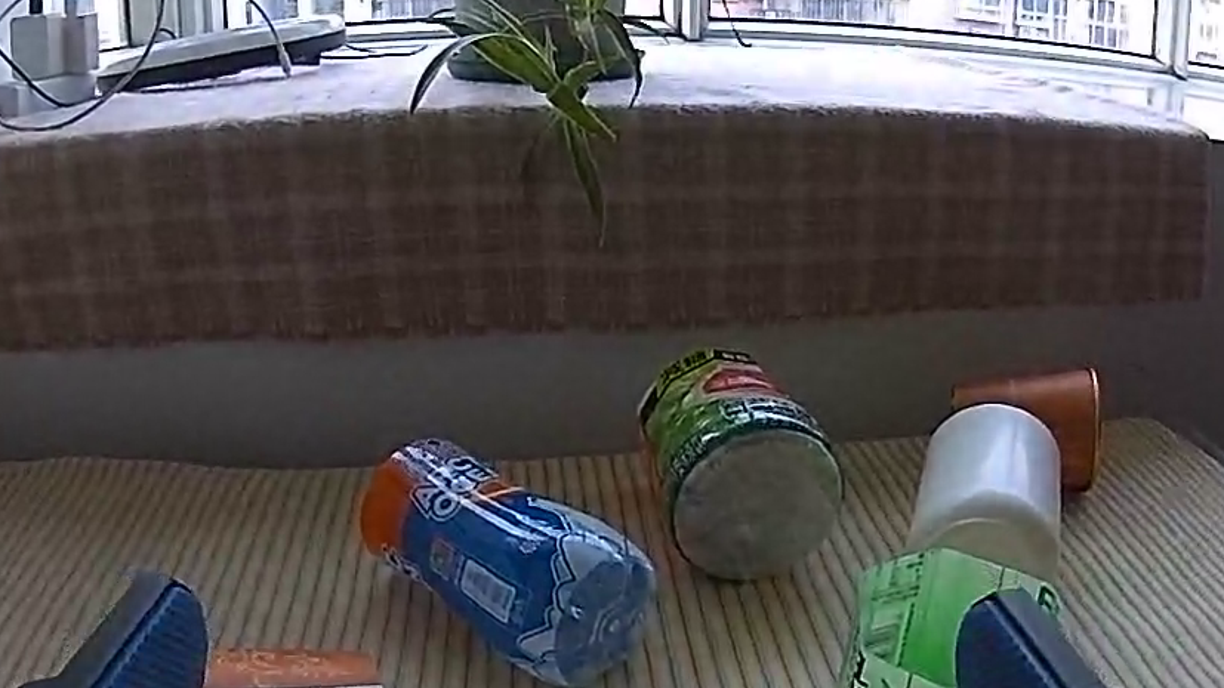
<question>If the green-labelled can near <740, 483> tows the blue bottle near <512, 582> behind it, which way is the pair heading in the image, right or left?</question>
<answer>right</answer>
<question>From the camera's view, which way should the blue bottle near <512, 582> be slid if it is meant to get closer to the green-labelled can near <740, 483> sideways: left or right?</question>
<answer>right</answer>
